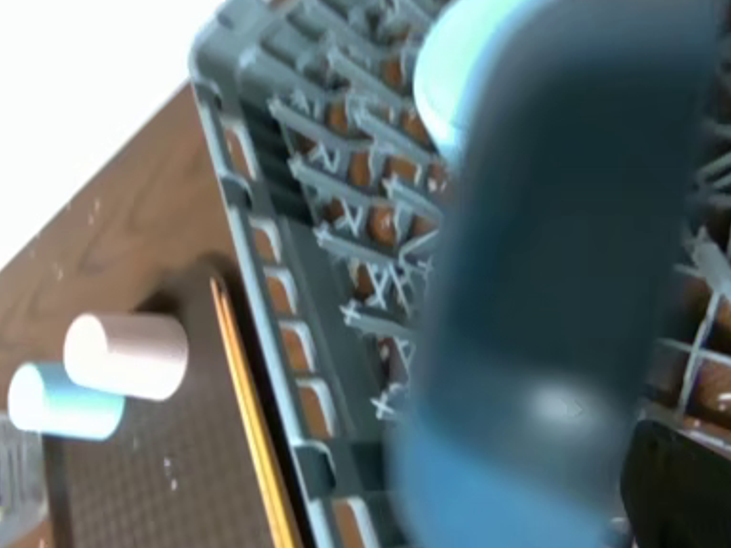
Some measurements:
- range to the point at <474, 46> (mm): 320
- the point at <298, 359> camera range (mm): 406
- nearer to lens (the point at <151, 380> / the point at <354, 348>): point at <354, 348>
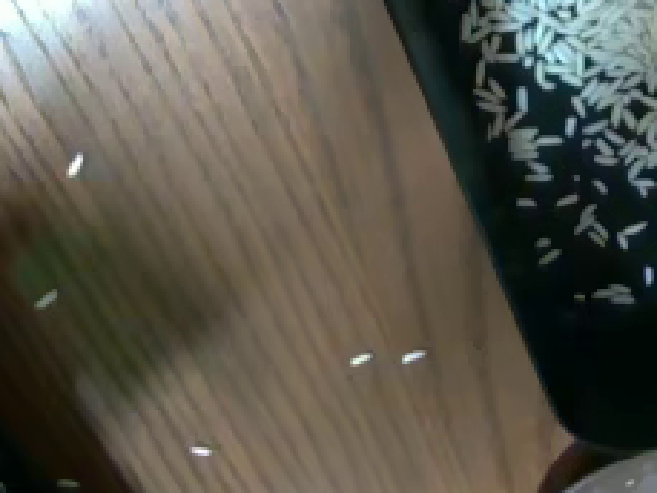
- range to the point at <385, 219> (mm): 233
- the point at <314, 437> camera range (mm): 275
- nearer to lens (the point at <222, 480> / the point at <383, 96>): point at <383, 96>
